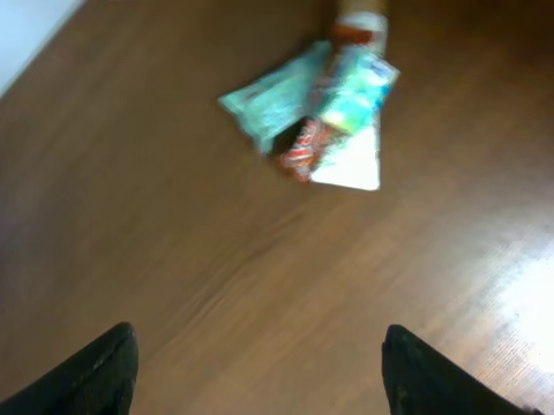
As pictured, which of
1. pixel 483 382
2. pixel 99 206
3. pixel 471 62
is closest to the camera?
pixel 483 382

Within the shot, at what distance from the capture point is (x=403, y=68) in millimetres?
451

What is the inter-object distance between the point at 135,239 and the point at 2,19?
0.32 metres

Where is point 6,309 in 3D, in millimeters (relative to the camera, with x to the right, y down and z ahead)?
(-367, 138, 485)

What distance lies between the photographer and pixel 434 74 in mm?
446

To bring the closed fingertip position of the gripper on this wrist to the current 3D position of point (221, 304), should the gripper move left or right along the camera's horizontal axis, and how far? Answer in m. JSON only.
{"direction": "left", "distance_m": 0.063}

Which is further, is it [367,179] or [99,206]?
[99,206]

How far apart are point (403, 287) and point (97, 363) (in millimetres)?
405

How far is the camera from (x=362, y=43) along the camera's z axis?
0.40 m

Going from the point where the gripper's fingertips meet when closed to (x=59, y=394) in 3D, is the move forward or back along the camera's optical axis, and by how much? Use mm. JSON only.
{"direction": "back", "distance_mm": 36}

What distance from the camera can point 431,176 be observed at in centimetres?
43.7

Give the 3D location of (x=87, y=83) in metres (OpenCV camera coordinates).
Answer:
(-0.260, -0.170, 0.497)

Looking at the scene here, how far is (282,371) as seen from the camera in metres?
0.44

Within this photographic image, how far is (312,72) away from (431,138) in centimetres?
15.7

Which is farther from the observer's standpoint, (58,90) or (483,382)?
(58,90)

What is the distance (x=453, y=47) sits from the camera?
0.45 metres

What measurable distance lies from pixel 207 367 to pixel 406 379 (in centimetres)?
41.4

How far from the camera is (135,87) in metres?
0.49

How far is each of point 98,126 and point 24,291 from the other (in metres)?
0.24

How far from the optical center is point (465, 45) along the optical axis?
0.45 meters

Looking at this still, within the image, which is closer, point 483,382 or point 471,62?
point 483,382

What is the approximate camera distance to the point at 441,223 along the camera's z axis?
43.1 centimetres

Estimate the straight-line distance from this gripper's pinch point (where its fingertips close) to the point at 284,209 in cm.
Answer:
36.0

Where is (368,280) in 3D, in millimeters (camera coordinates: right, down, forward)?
(104, 84, 435)

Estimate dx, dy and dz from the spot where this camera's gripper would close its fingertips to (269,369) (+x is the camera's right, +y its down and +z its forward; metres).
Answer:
(-0.004, 0.156, 0.344)

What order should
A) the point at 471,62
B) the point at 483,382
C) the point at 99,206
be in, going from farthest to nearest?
the point at 99,206, the point at 471,62, the point at 483,382

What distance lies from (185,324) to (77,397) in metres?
0.41
